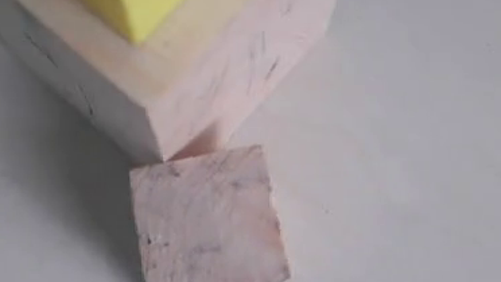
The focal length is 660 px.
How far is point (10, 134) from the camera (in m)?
0.235
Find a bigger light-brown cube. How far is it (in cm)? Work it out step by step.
Location: (208, 227)
Edges: (140, 241), (276, 213)
Apparent span = √((276 − 140)² + (241 − 213)²) = 139 px
Real span ≈ 3.7 cm
Distance from the camera = focal length × real span ÷ apparent span = 660 × 3.7 ÷ 139 = 17.6 cm
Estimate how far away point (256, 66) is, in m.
0.191
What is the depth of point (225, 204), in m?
0.179
